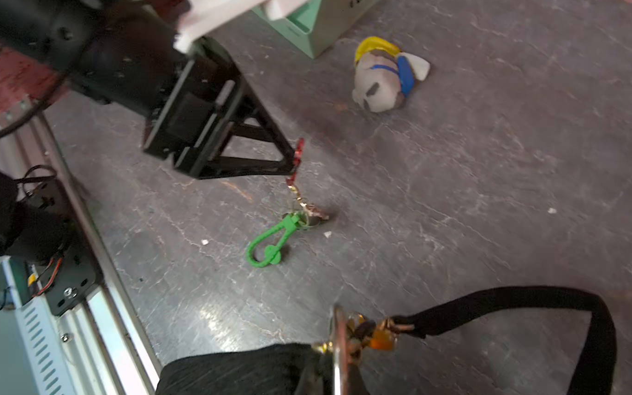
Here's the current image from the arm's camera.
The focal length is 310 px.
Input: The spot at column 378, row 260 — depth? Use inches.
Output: That's 13.5 in.
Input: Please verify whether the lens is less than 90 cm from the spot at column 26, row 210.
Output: Yes.
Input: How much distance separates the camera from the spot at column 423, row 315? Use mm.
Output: Close to 311 mm.
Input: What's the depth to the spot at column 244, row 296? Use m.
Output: About 0.361 m.
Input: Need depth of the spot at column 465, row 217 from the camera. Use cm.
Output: About 33.7 cm.
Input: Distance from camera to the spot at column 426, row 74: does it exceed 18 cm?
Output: Yes.
